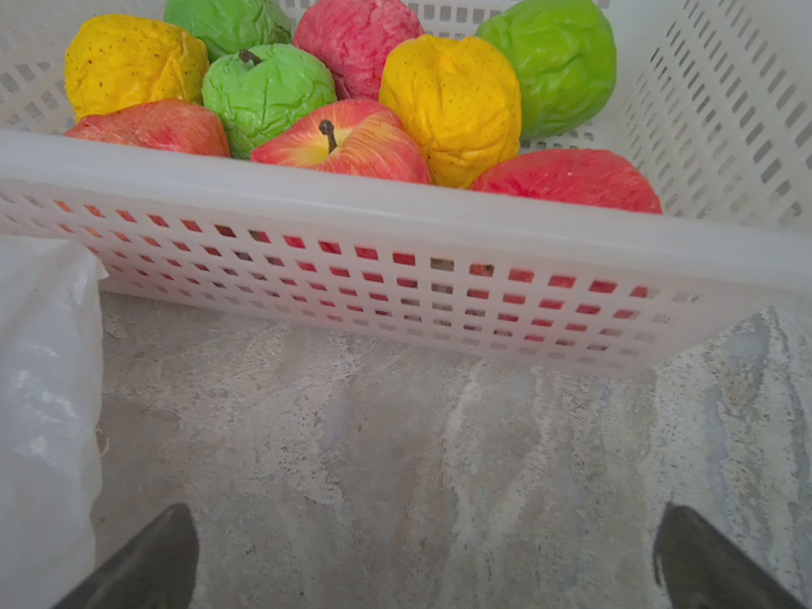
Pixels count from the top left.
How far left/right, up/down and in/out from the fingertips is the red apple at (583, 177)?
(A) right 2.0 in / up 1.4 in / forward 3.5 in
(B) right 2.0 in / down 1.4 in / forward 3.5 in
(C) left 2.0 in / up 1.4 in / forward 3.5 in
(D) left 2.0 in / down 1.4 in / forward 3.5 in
(A) right 2.0 in / up 1.4 in / forward 3.5 in
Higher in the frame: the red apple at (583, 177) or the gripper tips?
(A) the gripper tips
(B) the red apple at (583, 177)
(B) the red apple at (583, 177)
